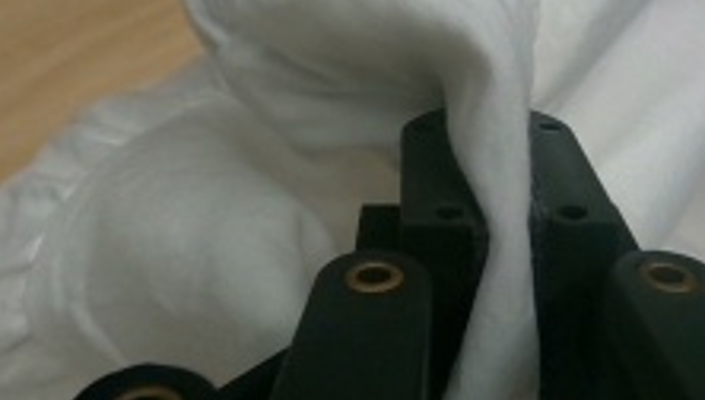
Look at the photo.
need distance the point at (46, 68) to the point at (281, 382)
(Unit: millimetres) -> 311
How far from the point at (39, 157) is the point at (274, 90) (millimetres)? -> 196
I want to know how far the point at (585, 239) is from the point at (4, 192). (Unit: millimetres) -> 249
Give me the depth of the point at (46, 68). (Unit: millimetres) -> 331
